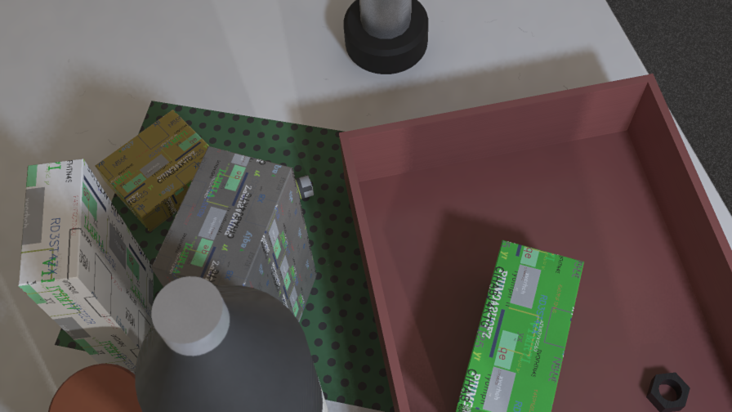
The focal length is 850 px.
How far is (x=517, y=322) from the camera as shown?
595 mm

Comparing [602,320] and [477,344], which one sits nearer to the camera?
[477,344]

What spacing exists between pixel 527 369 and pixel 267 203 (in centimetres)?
21.1

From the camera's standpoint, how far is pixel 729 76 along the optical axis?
1628mm

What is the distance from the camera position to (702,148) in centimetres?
155.5

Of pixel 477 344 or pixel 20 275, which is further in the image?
pixel 477 344

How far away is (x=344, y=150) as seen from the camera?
66.7 centimetres

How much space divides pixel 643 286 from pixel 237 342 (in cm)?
41.2

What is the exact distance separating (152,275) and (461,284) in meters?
0.255

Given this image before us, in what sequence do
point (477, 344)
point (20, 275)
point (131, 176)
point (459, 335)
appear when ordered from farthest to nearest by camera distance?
point (131, 176) > point (459, 335) > point (477, 344) > point (20, 275)

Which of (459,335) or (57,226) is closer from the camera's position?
(57,226)

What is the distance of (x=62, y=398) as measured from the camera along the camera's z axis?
1.799 feet

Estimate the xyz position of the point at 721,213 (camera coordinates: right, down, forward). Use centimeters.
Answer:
(29.8, 0.7, 71.1)

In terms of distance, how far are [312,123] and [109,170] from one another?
0.182 meters

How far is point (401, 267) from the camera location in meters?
0.696

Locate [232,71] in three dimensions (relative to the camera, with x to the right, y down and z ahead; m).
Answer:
(-0.126, -0.127, 0.801)

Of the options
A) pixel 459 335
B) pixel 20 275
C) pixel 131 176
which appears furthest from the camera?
pixel 131 176

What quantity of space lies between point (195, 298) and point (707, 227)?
425mm

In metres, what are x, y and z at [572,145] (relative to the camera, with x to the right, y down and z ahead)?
(0.181, -0.053, 0.745)

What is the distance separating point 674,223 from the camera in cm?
68.8

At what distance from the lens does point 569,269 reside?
61.2 centimetres

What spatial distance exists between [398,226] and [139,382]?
0.336m

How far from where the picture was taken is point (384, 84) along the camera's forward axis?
0.787 m
